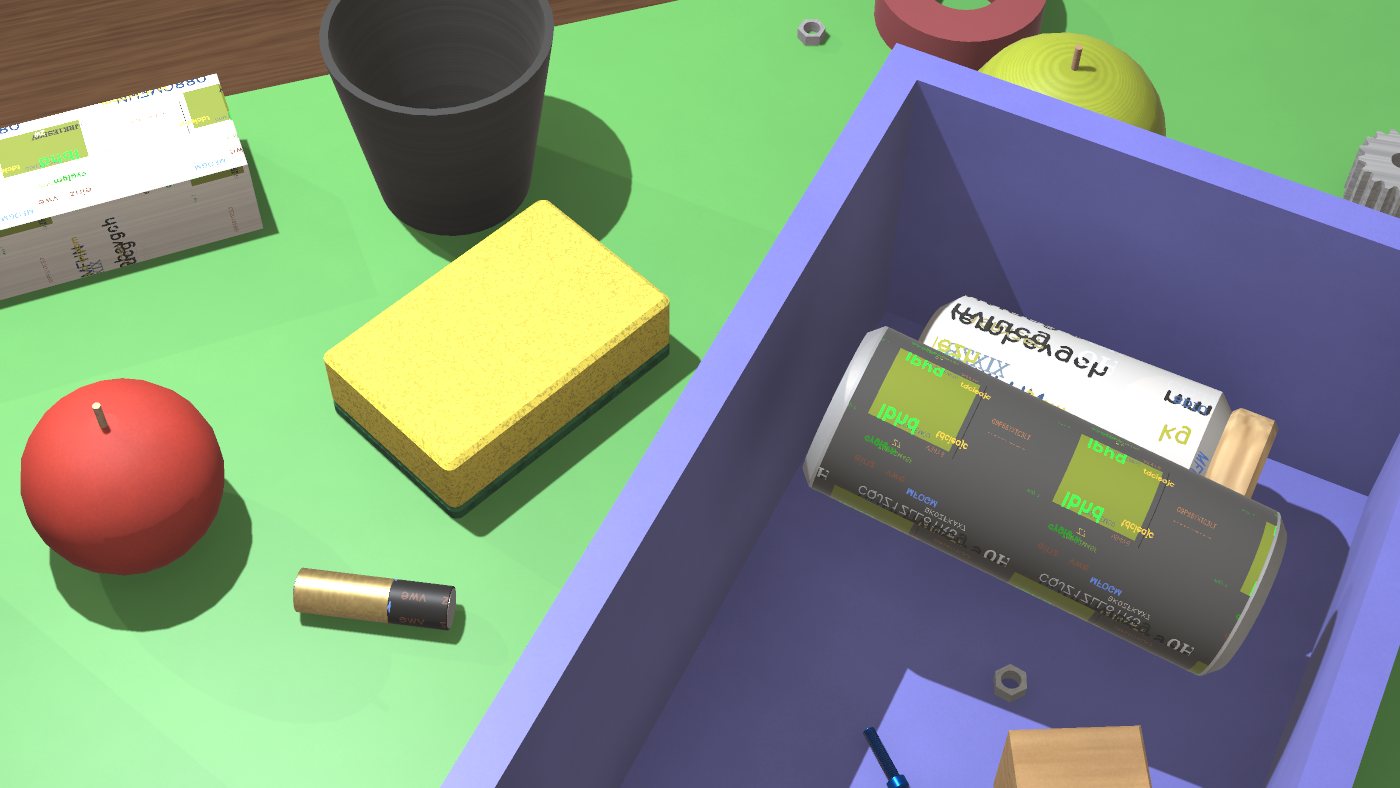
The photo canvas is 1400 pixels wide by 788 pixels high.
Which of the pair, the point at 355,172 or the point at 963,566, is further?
the point at 355,172

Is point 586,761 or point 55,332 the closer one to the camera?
point 586,761

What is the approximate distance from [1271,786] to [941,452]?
13.7 centimetres

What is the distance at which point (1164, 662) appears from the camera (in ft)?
2.186

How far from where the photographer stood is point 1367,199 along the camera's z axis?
76.9 centimetres

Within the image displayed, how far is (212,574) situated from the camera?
68.5cm

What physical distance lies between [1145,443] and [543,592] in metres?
0.198

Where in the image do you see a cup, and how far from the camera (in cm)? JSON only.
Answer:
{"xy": [437, 68], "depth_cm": 78.0}

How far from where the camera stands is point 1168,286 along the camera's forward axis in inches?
26.42

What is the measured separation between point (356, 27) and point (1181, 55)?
0.323 metres

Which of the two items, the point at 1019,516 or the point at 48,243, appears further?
the point at 48,243

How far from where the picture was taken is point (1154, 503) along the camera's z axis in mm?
591

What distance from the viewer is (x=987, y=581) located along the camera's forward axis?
683mm

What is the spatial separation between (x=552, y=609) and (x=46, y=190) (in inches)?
11.73

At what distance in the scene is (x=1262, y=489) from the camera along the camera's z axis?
2.313 ft

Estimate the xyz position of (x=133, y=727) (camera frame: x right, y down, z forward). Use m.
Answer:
(-0.176, 0.104, 0.652)

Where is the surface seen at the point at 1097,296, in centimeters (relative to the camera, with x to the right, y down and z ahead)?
(13.1, -3.2, 69.0)

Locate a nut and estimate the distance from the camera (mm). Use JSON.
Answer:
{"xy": [813, 27], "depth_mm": 832}

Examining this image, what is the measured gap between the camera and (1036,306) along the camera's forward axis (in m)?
0.708
